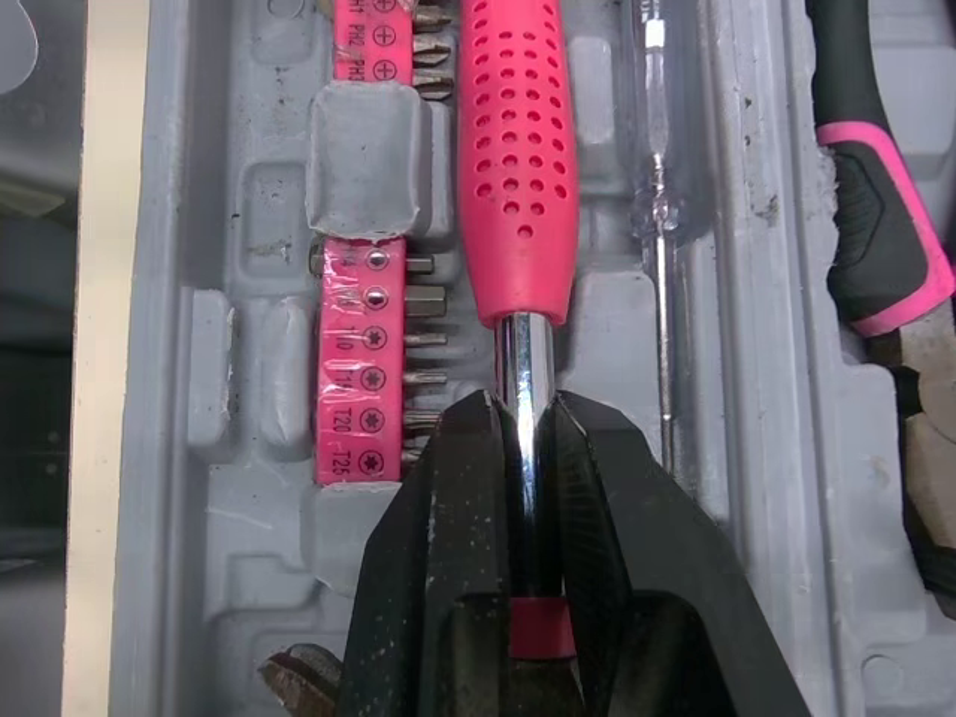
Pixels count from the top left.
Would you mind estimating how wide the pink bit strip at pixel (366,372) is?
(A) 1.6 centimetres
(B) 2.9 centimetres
A
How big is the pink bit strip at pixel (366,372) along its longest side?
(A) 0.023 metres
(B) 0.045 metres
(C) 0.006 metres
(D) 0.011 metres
B
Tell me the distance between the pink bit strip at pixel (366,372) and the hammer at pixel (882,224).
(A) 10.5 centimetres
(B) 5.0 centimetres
A
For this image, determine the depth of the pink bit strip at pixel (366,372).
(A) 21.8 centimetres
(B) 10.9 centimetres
B
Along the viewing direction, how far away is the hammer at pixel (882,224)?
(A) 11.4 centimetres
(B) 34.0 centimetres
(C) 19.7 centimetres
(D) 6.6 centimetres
A
